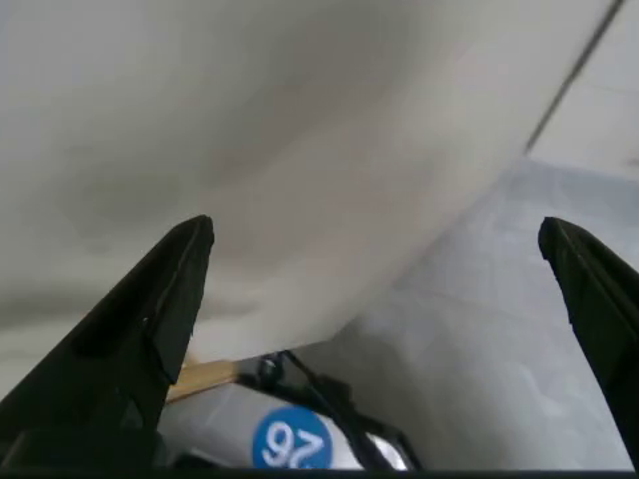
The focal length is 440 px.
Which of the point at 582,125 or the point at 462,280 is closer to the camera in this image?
the point at 582,125

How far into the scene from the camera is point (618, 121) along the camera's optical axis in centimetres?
45.9

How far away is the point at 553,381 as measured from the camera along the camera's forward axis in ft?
2.194

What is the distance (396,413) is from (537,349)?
25.5 centimetres

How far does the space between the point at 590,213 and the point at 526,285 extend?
158 millimetres

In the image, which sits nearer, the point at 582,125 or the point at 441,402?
the point at 582,125

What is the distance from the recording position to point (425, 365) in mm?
718

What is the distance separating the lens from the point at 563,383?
66.5 centimetres

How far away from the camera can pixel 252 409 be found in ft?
1.709

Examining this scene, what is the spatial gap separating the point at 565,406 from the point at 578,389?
0.113 feet

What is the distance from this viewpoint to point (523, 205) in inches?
28.18

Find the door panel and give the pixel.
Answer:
(256, 147)

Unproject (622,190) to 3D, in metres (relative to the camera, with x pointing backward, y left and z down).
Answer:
(-0.682, -0.498, -0.080)

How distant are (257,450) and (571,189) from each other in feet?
2.042

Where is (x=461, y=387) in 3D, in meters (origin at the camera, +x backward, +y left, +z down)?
(-0.700, -0.233, 0.244)

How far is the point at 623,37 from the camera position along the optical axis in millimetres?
343

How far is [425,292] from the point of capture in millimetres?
738

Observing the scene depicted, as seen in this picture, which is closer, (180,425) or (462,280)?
(180,425)
